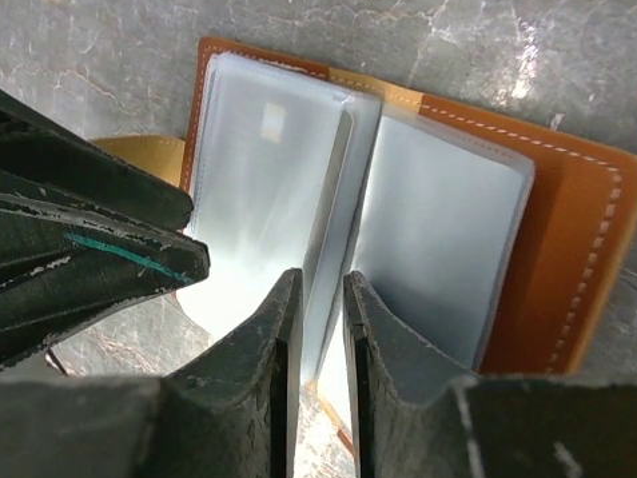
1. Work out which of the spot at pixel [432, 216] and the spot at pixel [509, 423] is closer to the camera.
spot at pixel [509, 423]
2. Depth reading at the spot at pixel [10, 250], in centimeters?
13.3
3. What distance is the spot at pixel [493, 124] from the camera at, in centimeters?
12.8
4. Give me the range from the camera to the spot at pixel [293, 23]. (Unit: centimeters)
16.7
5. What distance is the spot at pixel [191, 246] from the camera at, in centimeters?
15.7
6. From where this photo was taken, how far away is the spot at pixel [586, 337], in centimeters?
12.4
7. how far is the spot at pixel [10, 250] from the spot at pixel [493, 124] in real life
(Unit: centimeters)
12.5
